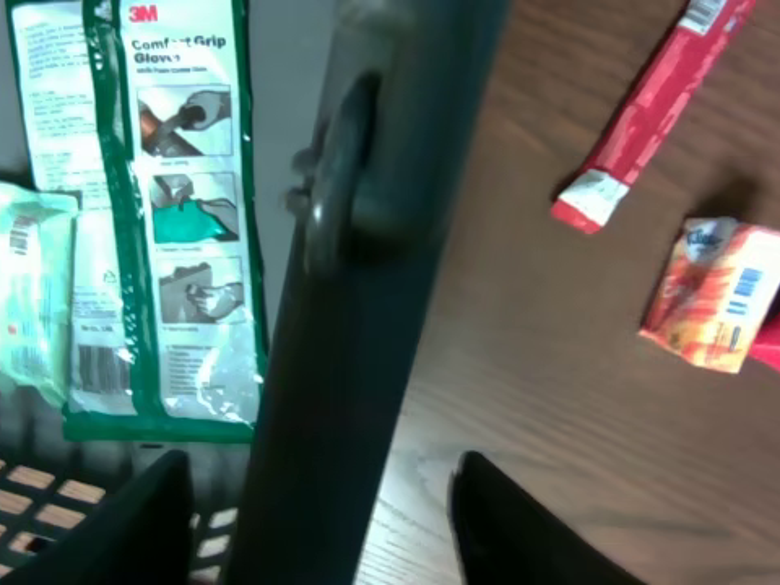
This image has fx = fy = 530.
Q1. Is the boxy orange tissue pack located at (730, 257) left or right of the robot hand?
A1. Easy: right.

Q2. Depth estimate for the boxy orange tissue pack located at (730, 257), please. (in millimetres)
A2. Roughly 260 millimeters from the viewpoint.

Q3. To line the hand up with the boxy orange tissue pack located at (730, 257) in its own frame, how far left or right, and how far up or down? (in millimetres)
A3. The alignment correction needed for the boxy orange tissue pack located at (730, 257) in gripper coordinates is 206 millimeters right and 27 millimeters down.

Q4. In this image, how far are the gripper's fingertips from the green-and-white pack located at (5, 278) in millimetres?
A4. The green-and-white pack located at (5, 278) is 291 millimeters away.

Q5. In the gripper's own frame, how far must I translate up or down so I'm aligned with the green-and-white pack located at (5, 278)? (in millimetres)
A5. For the arm to point straight at the green-and-white pack located at (5, 278), its up/down shift in gripper coordinates is 59 millimeters down.

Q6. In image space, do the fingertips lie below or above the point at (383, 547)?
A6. In the picture, the fingertips are above the point at (383, 547).

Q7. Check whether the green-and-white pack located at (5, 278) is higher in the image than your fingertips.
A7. Yes.

